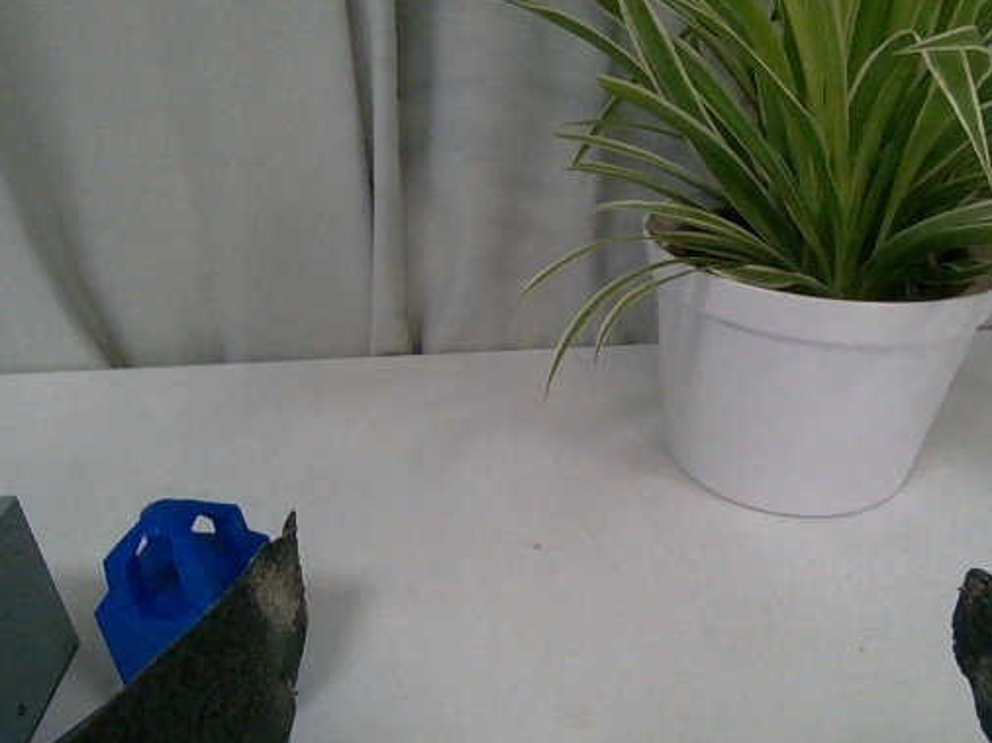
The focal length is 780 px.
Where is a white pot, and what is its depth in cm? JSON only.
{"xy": [808, 383], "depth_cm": 35.8}
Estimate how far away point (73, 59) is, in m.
0.431
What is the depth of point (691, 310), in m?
0.375
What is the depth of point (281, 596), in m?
0.090
